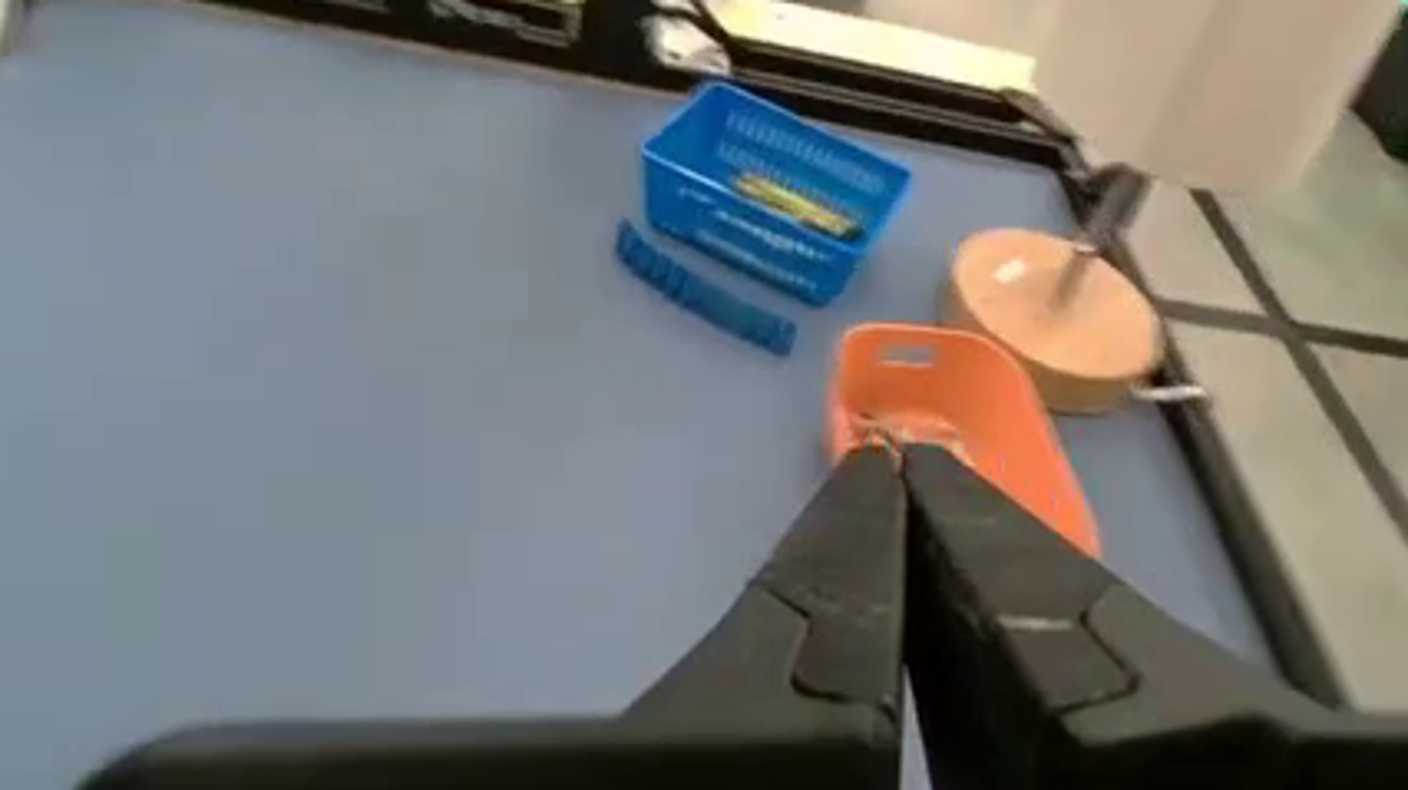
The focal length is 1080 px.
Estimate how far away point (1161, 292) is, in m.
2.35
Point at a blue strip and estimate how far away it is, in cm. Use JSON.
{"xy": [699, 292], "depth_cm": 62.1}
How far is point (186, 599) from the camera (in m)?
0.42
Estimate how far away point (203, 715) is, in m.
0.39
